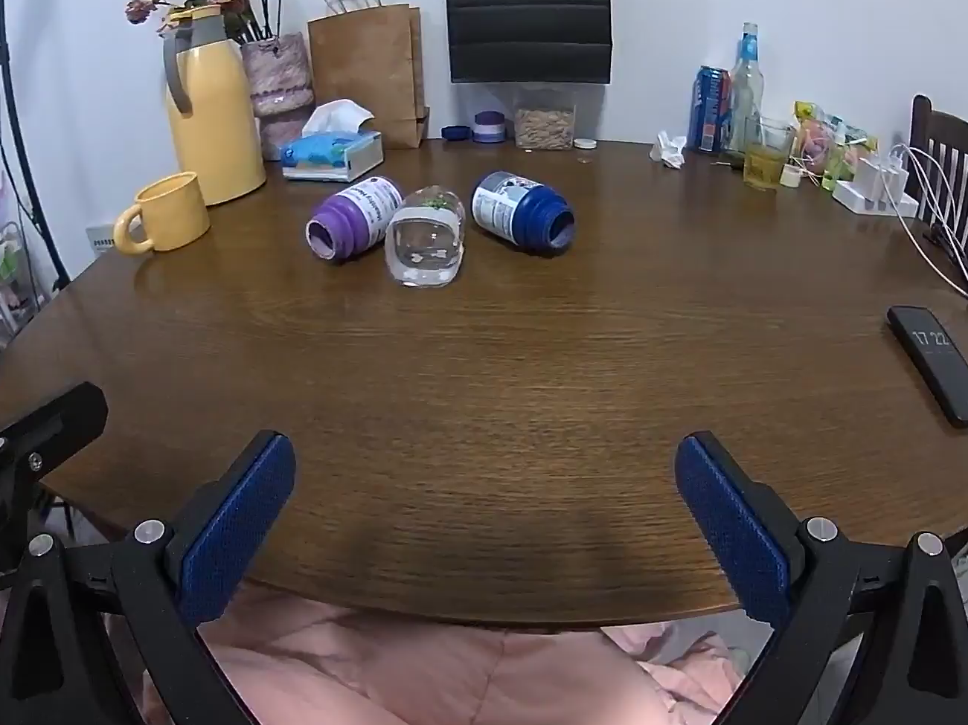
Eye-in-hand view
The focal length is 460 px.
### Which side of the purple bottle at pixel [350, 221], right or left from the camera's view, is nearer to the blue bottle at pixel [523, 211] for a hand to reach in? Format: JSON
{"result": "right"}

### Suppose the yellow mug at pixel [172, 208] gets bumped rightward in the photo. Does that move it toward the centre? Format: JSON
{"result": "yes"}

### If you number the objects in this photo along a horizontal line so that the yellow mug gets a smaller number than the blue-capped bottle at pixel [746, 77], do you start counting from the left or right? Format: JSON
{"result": "left"}

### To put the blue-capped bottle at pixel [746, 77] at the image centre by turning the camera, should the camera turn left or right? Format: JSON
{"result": "right"}

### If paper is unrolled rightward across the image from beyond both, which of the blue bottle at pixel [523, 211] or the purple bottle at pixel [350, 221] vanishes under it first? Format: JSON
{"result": "the purple bottle"}

